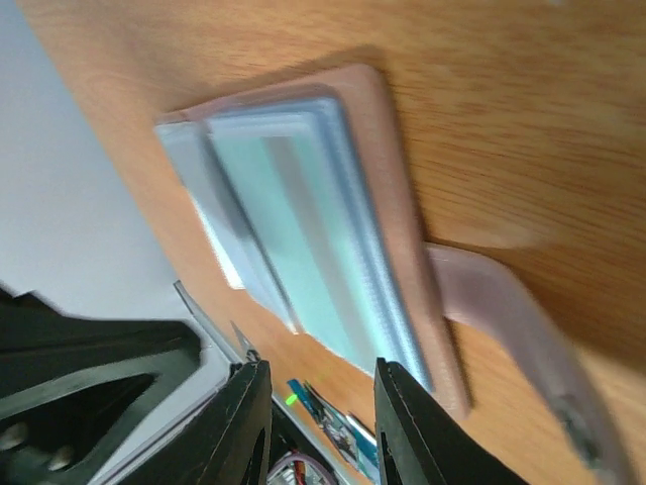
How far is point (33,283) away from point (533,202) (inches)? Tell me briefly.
Best guess: 25.1 inches.
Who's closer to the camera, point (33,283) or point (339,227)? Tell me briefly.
Point (339,227), by the look of it.
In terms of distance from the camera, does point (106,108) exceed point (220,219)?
Yes
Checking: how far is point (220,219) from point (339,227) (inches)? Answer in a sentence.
It comes to 3.4 inches.
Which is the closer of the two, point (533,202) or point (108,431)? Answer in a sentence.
Point (533,202) is nearer the lens.
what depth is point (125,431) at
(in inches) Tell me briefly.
Roughly 5.7 inches from the viewpoint.
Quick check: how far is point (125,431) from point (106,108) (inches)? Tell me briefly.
Straight line: 10.0 inches.
